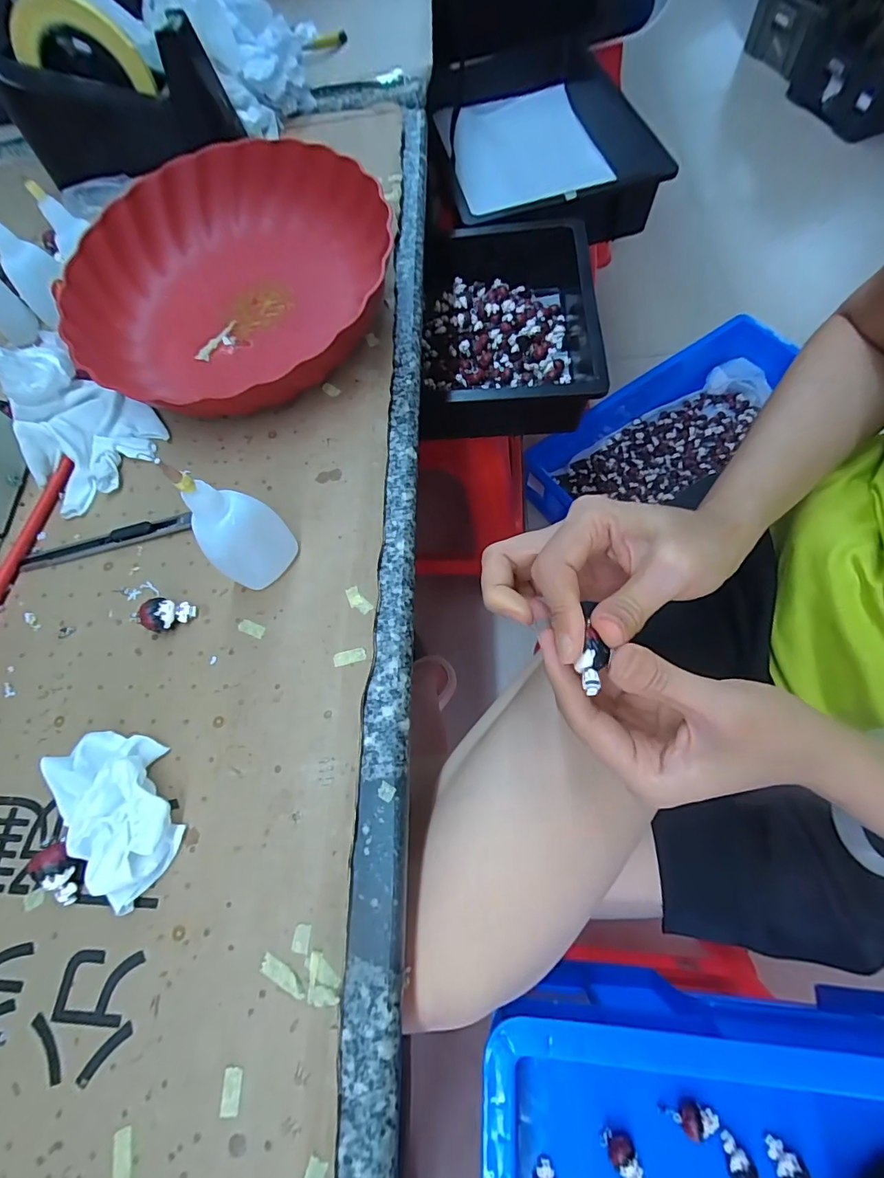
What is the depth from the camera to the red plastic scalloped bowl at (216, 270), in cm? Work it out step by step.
Edge pixels: (57, 285), (384, 285)
Real size across the line of sight ≈ 24.9 cm
Size in the image = 384 - 57 = 327 px
Focal length ≈ 470 px
Distance from the camera = focal length · real size / size in the image = 470 · 24.9 / 327 = 35.8 cm
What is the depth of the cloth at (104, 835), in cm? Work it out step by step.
Edge pixels: (79, 740), (133, 908)
Real size across the line of sight ≈ 9.0 cm
Size in the image = √((133 - 79)² + (908 - 740)²) = 176 px
Distance from the camera = focal length · real size / size in the image = 470 · 9.0 / 176 = 24.0 cm
